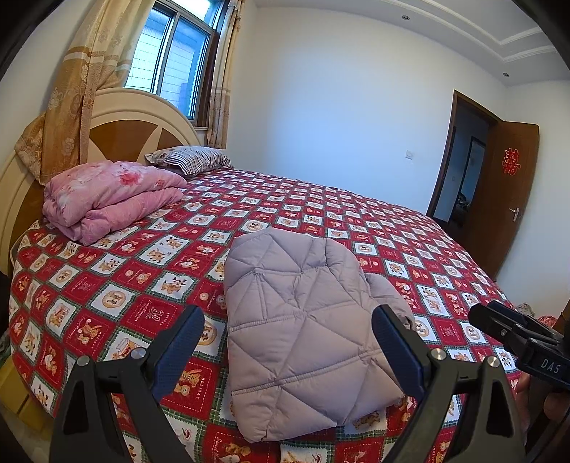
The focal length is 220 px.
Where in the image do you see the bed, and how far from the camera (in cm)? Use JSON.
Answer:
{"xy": [114, 306], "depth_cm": 30.1}

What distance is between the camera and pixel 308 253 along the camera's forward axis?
36.6 centimetres

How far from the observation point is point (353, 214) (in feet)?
3.505

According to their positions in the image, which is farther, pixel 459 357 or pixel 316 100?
pixel 316 100

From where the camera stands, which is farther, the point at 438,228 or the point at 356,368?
the point at 438,228

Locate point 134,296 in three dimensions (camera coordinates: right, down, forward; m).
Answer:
(-0.289, 0.119, 0.341)

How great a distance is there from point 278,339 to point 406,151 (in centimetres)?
253.3

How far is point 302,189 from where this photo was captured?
1.383m

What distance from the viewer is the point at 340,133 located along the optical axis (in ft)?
7.089

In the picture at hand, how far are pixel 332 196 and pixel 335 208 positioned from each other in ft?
0.939

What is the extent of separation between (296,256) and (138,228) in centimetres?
53.2

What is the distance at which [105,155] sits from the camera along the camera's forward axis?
2.705 feet

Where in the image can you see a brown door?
(512, 198)

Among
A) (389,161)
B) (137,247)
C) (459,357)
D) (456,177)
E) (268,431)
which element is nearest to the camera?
(268,431)

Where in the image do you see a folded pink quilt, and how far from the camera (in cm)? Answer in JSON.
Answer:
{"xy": [111, 198], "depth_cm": 52.6}

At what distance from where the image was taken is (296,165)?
7.725 feet

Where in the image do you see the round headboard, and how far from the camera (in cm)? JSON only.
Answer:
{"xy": [132, 129], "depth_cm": 95.5}

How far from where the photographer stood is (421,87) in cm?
176.1

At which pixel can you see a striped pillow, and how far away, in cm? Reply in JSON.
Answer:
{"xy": [192, 160], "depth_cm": 120.5}

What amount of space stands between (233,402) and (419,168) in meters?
2.695

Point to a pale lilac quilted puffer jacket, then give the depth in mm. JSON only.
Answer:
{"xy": [302, 332], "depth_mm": 244}

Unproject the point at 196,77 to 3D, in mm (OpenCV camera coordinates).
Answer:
(-805, -1428, 1558)

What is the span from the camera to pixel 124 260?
0.428 meters
